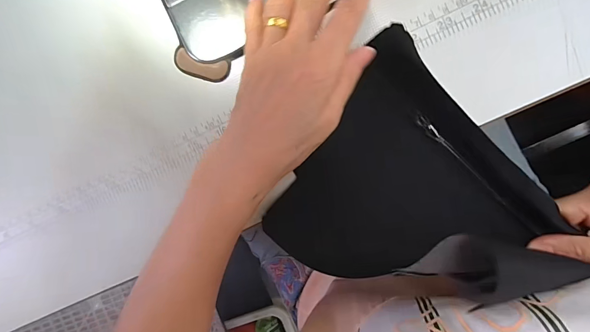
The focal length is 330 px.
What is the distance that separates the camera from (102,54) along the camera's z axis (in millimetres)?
254

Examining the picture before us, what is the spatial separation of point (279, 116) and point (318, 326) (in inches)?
7.00

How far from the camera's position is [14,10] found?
40.0 centimetres

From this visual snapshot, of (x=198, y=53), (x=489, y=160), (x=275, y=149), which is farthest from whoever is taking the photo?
(x=198, y=53)

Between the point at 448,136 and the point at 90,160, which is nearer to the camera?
the point at 448,136

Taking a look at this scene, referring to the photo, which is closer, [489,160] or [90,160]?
[489,160]

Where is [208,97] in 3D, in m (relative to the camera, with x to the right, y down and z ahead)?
(-0.066, -0.052, 0.253)

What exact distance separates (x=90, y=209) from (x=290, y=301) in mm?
289

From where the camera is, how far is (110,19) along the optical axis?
25.2 cm

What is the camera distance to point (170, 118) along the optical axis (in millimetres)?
256

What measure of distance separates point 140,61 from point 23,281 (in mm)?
213

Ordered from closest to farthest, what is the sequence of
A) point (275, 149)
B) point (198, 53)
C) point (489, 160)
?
point (275, 149)
point (489, 160)
point (198, 53)

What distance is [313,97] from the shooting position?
18.6 centimetres

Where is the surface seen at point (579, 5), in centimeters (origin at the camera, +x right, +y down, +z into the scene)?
(18.9, -10.6, 22.1)

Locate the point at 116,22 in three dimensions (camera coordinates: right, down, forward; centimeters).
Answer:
(-13.5, -10.9, 25.2)

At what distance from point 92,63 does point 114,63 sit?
1.7 centimetres

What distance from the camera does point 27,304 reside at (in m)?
0.283

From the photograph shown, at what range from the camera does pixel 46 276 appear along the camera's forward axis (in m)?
0.282

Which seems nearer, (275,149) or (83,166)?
(275,149)

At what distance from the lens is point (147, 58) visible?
0.254m

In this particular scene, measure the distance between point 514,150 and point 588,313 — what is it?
0.303 metres

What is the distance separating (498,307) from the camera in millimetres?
185

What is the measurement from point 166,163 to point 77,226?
0.096 metres
